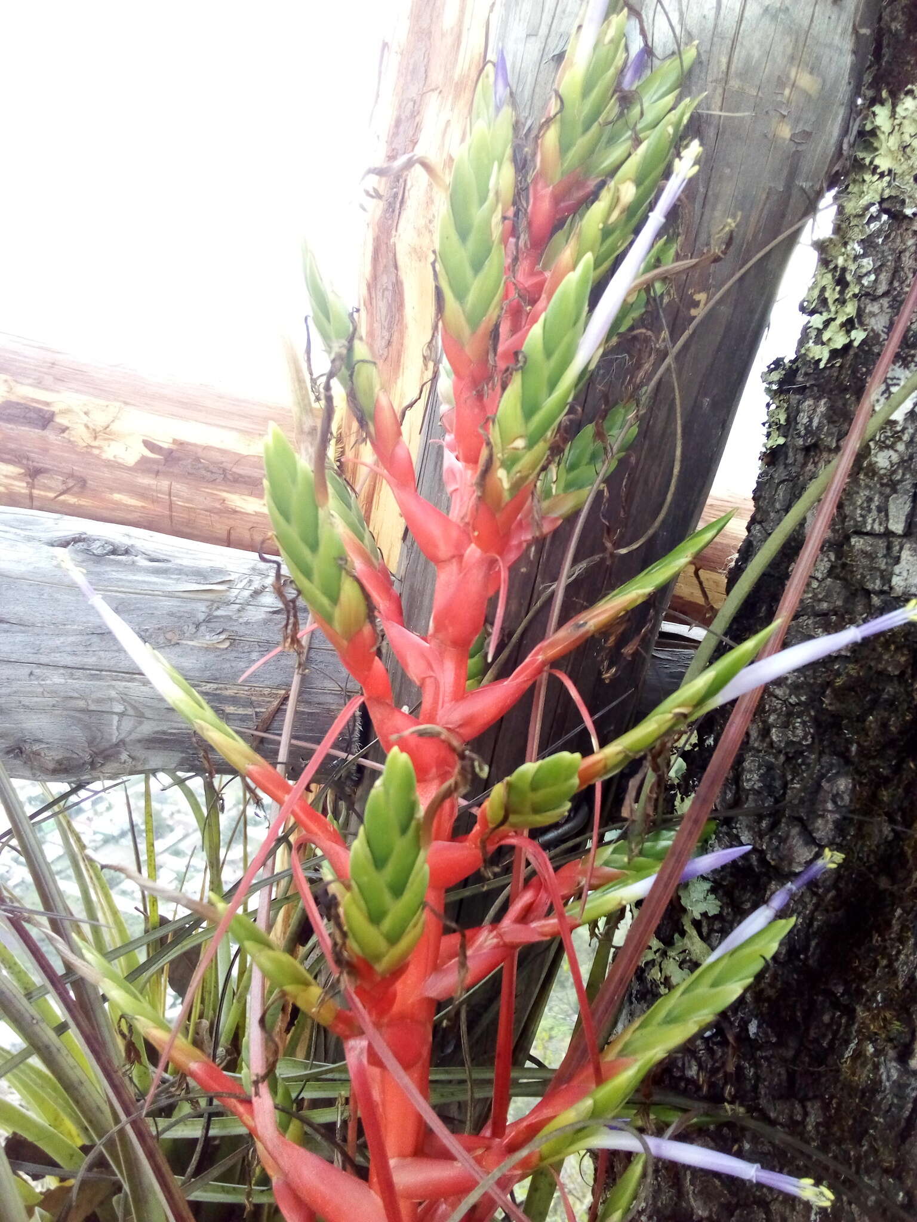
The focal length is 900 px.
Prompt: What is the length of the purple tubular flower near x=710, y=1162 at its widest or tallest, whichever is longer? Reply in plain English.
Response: A ruler laid along the purple tubular flower near x=710, y=1162 would read about 59 millimetres.

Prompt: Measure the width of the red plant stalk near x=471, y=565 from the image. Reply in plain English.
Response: To fit around the red plant stalk near x=471, y=565, the fingers should spread 166 millimetres.

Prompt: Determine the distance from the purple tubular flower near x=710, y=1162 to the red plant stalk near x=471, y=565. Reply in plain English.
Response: distance from the purple tubular flower near x=710, y=1162 to the red plant stalk near x=471, y=565 is roughly 158 millimetres

